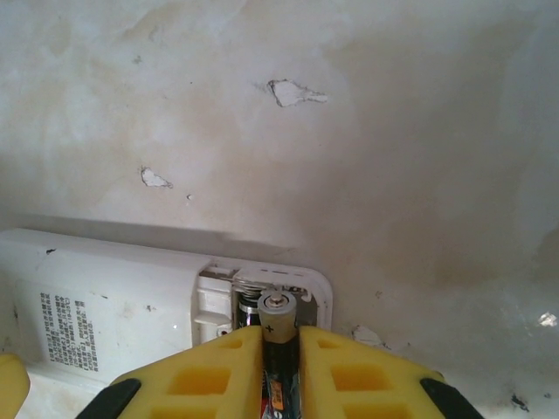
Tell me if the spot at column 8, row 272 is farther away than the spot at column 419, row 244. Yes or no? Yes.
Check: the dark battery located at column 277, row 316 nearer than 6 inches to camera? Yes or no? Yes.
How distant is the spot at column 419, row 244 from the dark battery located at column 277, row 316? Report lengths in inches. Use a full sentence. In the real scene, the dark battery located at column 277, row 316 and the spot at column 419, row 244 are separated by 1.6 inches, point to point.
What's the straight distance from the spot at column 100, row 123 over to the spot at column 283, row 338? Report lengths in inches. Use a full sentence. Taking depth into account, the spot at column 100, row 123 and the spot at column 283, row 338 are 3.5 inches apart.
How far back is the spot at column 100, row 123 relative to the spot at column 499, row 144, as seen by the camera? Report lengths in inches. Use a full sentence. Subtracting the depth of the spot at column 499, row 144 from that of the spot at column 100, row 123 gives 1.3 inches.
